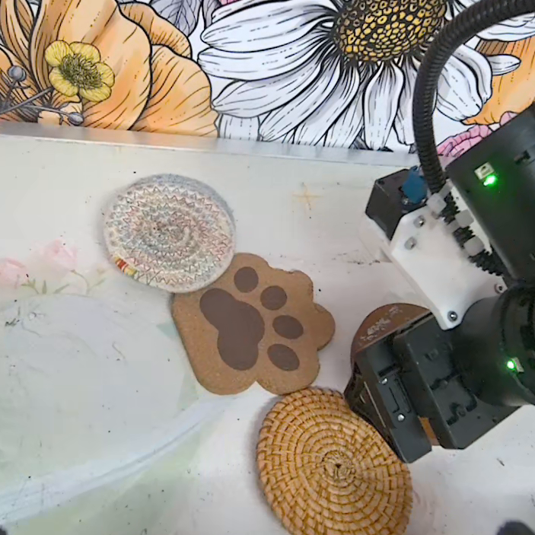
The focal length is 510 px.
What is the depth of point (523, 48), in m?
0.523
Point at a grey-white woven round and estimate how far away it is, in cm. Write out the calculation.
Pixel: (169, 219)
Endpoints: (107, 210), (234, 253)
Apparent size = √((234 − 107)² + (253 − 210)²) = 134 px
Physical size ≈ 11.0 cm
Depth = focal length × physical size / apparent size = 510 × 11.0 / 134 = 41.9 cm
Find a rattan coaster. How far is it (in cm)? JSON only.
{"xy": [331, 476], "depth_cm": 33.9}
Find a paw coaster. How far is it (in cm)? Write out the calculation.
Pixel: (255, 330)
Endpoints: (222, 275), (290, 392)
Apparent size = √((290 − 222)² + (392 − 275)²) = 135 px
Physical size ≈ 10.4 cm
Depth = focal length × physical size / apparent size = 510 × 10.4 / 135 = 39.3 cm
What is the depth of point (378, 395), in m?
0.295
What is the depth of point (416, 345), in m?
0.287
